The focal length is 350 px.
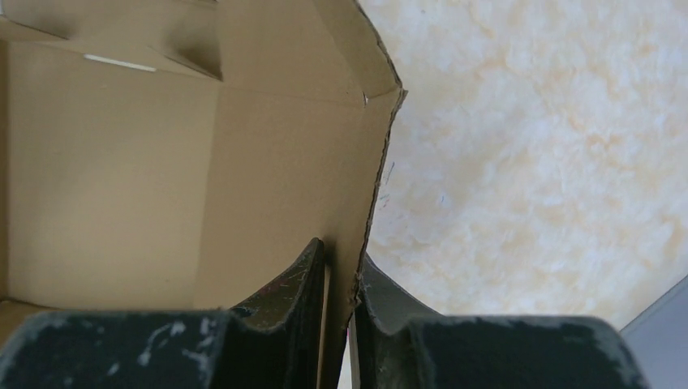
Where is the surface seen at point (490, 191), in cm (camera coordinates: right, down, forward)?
(16.0, -0.6, 38.4)

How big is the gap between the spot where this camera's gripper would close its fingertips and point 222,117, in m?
0.17

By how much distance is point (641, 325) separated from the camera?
17.89 inches

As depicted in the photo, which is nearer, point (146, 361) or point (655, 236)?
point (146, 361)

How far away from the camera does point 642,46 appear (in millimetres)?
368

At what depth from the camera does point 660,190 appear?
41.1 centimetres

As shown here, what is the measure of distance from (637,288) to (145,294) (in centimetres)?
56.0

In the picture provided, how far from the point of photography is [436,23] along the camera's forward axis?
1.105 ft

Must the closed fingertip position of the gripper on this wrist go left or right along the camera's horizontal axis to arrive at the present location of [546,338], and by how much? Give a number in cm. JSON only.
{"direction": "right", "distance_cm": 2.3}

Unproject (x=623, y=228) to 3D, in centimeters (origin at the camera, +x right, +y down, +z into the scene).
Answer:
(33.6, 3.8, 41.7)

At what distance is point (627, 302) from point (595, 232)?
0.12 meters

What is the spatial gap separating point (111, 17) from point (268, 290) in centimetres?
28.2

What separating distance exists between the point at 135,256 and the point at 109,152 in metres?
0.09

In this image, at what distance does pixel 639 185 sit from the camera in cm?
40.7

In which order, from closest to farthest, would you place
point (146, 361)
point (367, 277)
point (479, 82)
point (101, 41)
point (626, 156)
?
1. point (146, 361)
2. point (367, 277)
3. point (101, 41)
4. point (479, 82)
5. point (626, 156)

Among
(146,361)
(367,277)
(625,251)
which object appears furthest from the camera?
(625,251)

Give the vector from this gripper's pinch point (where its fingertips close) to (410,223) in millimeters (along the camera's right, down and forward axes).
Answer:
(75, 8, 232)

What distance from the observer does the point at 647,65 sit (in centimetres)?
37.3

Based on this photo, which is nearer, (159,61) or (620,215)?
(159,61)

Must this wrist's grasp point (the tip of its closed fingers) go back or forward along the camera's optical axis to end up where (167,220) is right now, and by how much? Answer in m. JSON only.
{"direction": "forward", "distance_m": 0.135}

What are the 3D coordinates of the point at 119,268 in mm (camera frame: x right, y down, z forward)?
(-187, 60, 290)

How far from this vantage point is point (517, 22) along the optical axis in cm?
34.6

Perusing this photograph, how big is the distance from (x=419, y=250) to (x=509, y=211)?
11.2cm

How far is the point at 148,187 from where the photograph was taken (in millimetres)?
280

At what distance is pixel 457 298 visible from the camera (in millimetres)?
411

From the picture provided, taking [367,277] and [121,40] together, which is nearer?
[367,277]

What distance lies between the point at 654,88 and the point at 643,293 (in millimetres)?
254
